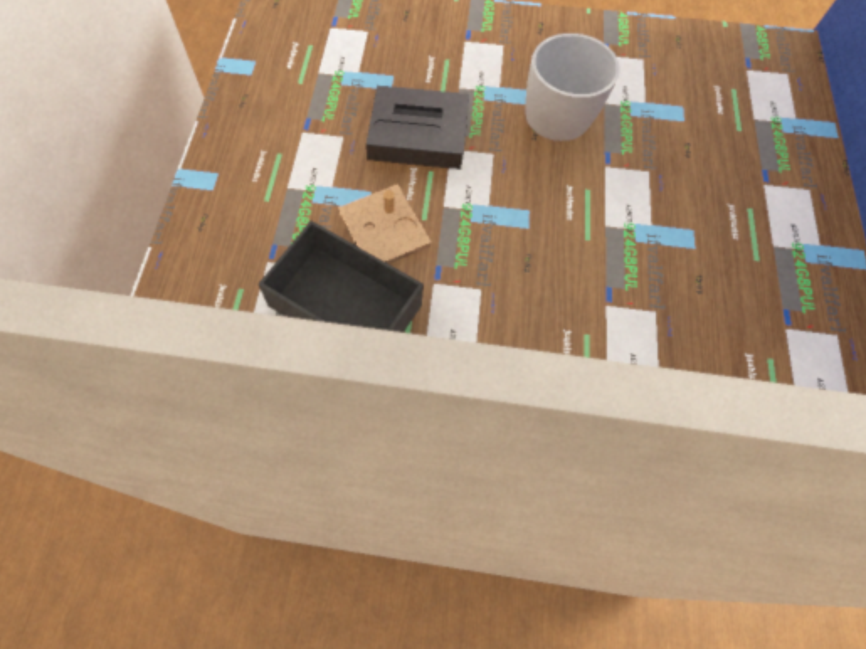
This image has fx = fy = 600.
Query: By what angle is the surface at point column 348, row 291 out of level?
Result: 0°.
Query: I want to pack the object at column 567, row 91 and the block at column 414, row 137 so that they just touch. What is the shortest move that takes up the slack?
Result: 3.2 in.
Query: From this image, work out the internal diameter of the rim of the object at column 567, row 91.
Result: 4.2 in.
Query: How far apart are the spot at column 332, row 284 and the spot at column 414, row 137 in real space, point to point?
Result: 9.5 in.
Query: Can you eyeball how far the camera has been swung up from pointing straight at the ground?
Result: 23°.
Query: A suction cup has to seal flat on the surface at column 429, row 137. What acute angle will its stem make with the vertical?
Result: 6°.
